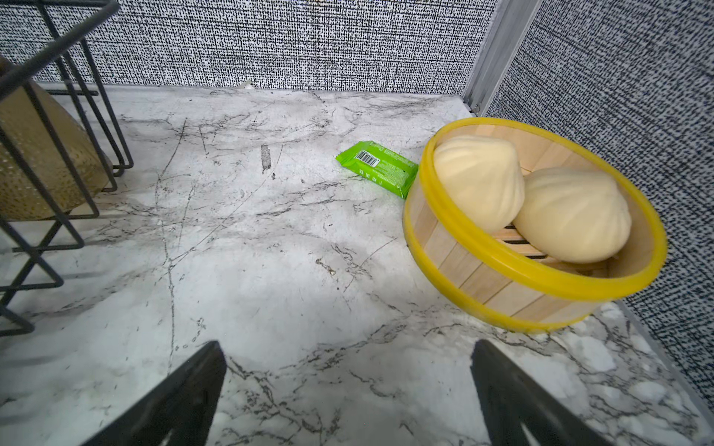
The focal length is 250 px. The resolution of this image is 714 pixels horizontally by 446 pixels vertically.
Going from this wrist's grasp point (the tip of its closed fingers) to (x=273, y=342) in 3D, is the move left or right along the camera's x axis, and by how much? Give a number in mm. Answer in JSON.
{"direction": "left", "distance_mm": 48}

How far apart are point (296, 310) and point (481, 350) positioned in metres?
0.118

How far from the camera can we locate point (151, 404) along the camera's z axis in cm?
6.6

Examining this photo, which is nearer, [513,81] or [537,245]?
[537,245]

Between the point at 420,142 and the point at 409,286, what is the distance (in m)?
0.191

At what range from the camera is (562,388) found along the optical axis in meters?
0.158

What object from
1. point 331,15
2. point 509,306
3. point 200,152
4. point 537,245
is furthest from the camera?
point 331,15

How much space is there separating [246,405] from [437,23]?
47.1 centimetres

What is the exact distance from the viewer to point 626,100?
0.250 metres

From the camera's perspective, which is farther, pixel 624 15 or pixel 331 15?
pixel 331 15

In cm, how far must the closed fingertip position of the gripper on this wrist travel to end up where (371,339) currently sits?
7.6

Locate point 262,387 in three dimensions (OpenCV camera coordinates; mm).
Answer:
(-49, 93, 144)

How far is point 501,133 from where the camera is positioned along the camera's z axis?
0.243 m

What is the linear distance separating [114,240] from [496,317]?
11.31 inches

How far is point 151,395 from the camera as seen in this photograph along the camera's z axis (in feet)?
0.227

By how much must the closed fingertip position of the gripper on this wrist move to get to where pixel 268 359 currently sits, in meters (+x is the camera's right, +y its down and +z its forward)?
(-0.050, 0.031, 0.058)

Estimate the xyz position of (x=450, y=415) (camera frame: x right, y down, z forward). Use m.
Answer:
(0.059, 0.107, 0.144)

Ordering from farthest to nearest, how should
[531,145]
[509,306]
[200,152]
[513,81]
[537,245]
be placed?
1. [513,81]
2. [200,152]
3. [531,145]
4. [537,245]
5. [509,306]

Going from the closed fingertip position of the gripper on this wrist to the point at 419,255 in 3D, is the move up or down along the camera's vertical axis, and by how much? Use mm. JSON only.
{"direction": "up", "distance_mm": 22}

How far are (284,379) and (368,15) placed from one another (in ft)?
1.364

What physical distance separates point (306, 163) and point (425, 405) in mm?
220

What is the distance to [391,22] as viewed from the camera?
1.183 ft

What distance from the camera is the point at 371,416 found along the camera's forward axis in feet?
0.461

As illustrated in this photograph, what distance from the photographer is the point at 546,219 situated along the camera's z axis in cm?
18.0

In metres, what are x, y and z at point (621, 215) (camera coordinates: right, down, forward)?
(0.182, -0.001, 0.165)

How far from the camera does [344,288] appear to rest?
7.31 inches

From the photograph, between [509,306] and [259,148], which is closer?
[509,306]
